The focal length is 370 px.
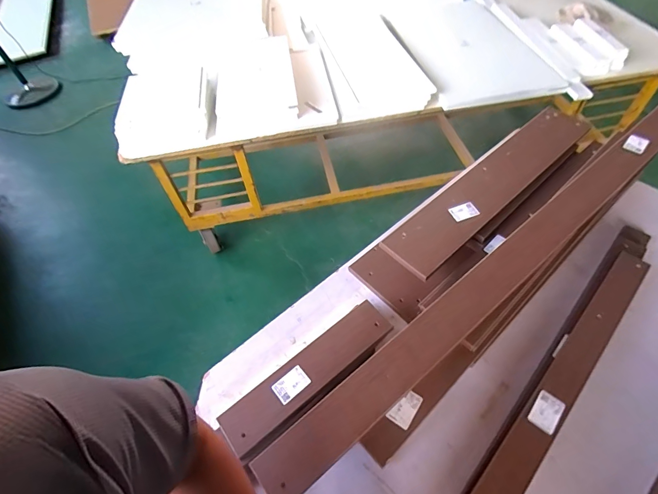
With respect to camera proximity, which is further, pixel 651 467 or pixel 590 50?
pixel 590 50

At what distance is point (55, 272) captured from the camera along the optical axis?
1.892 metres

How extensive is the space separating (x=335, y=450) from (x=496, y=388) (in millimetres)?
354

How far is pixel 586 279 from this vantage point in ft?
2.727

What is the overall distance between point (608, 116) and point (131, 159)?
2.149 m

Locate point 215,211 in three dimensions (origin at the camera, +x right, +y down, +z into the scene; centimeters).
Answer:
(-54.0, -16.7, 174.6)

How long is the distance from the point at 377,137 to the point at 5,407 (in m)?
2.263

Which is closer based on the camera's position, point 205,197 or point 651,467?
point 651,467

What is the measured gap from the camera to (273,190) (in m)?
2.289

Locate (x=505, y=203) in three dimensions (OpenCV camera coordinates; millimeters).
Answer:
(415, -103, 862)

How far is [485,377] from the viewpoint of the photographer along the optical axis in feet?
2.355

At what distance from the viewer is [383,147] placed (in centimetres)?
228.7

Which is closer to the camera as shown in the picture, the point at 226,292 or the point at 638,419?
the point at 638,419

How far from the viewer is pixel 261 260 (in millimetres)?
1866

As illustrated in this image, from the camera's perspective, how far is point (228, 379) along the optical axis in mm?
760

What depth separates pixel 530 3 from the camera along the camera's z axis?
192.6cm

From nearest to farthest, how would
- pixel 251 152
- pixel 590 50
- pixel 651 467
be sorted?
1. pixel 651 467
2. pixel 590 50
3. pixel 251 152

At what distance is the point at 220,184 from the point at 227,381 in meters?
1.079

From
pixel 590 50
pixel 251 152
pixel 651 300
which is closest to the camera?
pixel 651 300

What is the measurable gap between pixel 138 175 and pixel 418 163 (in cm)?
159.5

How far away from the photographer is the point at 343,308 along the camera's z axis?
84.1 centimetres

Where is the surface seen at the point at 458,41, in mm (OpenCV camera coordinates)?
(600, -951, 1697)

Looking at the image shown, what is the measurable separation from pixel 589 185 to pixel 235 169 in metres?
1.266
